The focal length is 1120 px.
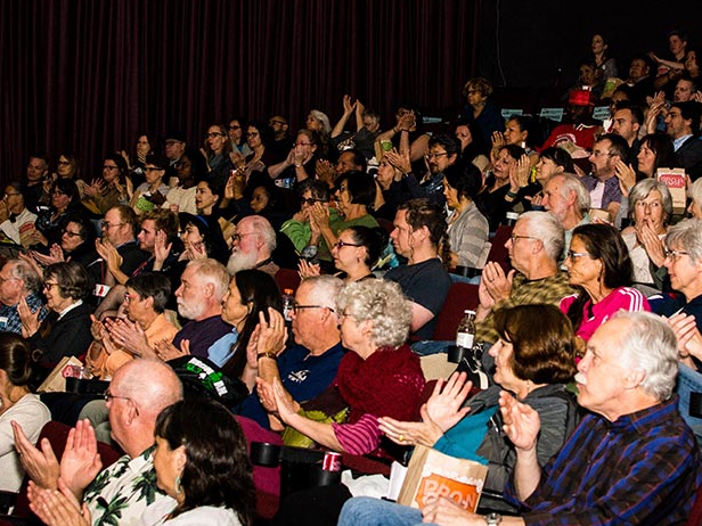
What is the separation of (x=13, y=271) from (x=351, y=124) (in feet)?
17.1

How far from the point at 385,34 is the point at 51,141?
131 inches

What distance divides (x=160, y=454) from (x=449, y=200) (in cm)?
354

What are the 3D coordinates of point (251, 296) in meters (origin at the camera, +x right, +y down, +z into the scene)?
(-0.40, 0.14, 4.51)

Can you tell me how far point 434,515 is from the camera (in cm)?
244

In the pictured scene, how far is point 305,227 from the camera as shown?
667 cm

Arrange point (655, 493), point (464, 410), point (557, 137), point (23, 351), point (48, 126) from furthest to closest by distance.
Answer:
1. point (48, 126)
2. point (557, 137)
3. point (23, 351)
4. point (464, 410)
5. point (655, 493)

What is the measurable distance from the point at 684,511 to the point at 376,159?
5.85 meters

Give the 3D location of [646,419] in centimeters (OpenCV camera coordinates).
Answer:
(66, 35, 248)

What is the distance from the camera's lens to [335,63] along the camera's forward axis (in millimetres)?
10775

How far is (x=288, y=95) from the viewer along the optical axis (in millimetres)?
10608

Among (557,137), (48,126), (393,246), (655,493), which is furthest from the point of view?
(48,126)

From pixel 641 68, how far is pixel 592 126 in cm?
139

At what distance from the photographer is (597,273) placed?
12.6ft

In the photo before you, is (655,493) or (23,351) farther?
(23,351)

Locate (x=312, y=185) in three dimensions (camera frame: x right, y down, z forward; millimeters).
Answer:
(-224, -458, 6568)

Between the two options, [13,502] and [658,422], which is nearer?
[658,422]

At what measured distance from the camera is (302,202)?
21.9 ft

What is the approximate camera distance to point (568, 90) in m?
9.53

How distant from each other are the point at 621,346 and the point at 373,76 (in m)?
8.56

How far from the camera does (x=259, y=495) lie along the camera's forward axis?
3.19m

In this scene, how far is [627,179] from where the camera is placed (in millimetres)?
5741
